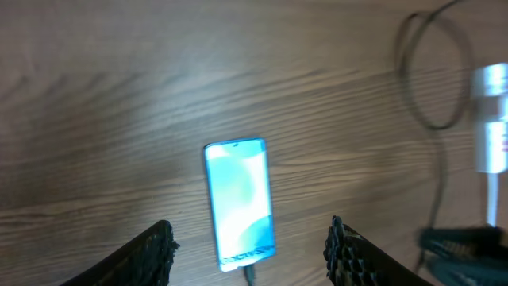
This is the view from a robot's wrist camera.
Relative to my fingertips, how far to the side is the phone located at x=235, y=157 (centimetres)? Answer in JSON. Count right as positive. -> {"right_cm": -2.3}
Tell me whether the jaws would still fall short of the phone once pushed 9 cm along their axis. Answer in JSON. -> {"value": true}
